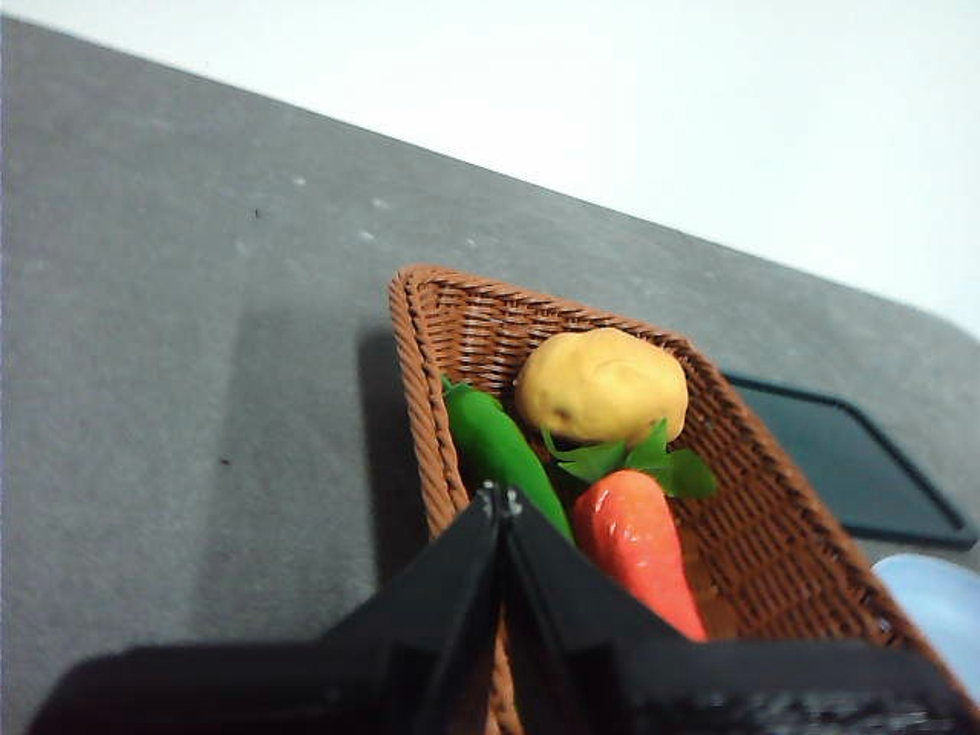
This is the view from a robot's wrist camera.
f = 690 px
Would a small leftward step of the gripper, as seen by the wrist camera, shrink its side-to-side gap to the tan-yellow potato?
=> no
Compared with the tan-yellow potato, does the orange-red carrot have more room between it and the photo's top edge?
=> yes
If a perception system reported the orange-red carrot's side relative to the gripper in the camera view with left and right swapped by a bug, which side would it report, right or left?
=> left
